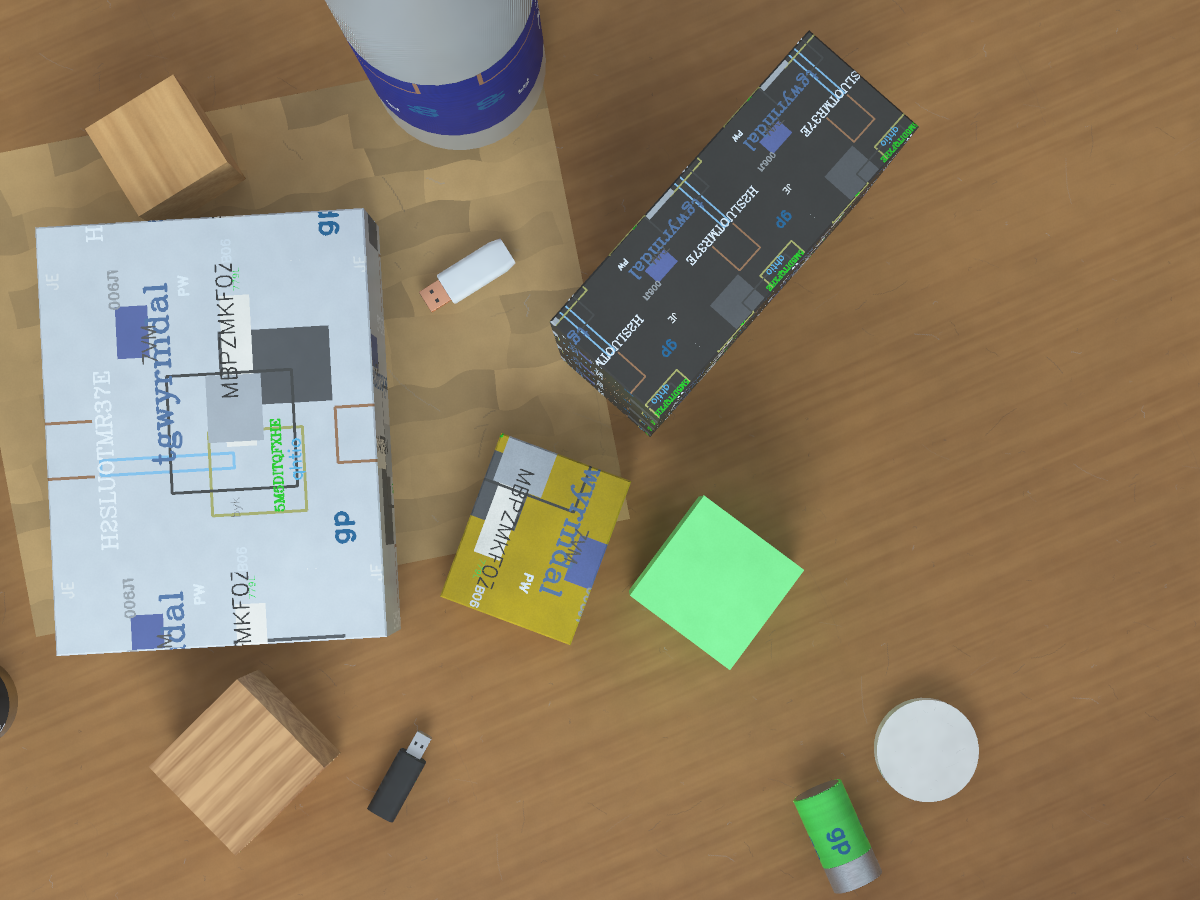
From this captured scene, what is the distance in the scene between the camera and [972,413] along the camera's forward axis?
3.325 ft

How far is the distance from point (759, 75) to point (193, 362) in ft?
1.05

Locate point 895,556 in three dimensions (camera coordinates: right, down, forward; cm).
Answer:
(14.9, 5.4, 101.1)

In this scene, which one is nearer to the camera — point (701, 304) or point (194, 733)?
point (701, 304)

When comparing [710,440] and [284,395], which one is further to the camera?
[710,440]

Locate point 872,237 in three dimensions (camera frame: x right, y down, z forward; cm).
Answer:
(13.8, -10.8, 101.6)

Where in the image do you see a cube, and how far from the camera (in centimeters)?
(244,760), 95.1 centimeters

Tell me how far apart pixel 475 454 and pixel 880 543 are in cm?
20.9

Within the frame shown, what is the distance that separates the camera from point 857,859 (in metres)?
0.98

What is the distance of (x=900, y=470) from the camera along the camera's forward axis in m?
1.01

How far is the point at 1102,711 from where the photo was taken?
3.309 feet

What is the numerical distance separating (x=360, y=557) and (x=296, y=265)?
0.466 feet

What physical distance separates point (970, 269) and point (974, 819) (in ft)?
0.91

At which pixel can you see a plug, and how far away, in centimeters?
(400, 779), 99.6 centimeters

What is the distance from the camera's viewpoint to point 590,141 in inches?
40.11

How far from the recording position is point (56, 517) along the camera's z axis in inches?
37.41

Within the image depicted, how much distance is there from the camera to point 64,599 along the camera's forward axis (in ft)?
3.11

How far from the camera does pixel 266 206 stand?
1.02m

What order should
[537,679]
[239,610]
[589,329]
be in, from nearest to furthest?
[589,329] < [239,610] < [537,679]
